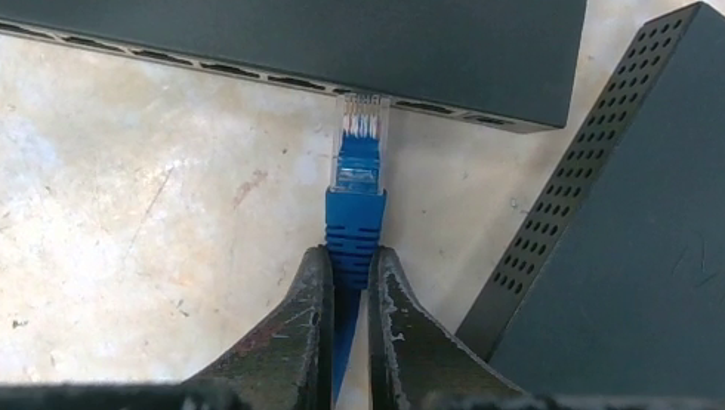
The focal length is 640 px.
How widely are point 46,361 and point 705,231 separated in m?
0.151

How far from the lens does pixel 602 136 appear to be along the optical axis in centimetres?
14.4

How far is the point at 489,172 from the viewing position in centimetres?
15.9

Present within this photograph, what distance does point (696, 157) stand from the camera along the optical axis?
0.452ft

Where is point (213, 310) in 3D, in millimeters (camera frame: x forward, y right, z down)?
(153, -35, 25)

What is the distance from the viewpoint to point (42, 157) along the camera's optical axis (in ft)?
0.479

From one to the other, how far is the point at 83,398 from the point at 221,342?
12.2 cm

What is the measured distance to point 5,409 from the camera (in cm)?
3.4

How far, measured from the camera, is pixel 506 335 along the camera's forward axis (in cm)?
13.5

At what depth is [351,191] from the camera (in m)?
0.141

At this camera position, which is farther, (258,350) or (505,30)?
(505,30)

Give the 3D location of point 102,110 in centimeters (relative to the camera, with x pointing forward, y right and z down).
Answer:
(14.7, -6.0, -2.2)

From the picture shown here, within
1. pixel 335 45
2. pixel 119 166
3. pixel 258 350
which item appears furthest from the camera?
pixel 119 166

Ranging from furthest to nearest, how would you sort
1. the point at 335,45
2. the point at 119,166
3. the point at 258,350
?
the point at 119,166
the point at 335,45
the point at 258,350

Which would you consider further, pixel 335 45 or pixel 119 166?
pixel 119 166

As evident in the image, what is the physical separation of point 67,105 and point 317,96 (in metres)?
0.057

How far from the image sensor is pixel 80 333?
0.150 m

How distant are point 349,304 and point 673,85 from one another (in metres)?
0.085

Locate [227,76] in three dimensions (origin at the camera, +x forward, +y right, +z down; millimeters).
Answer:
(149, -31, -30)

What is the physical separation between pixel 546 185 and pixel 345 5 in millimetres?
69

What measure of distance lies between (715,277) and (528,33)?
0.224ft

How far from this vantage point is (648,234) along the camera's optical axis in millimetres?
138
